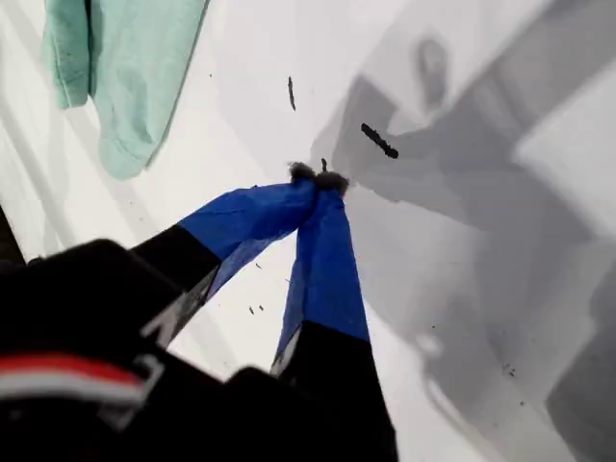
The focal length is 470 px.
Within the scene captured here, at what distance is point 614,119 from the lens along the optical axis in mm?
118
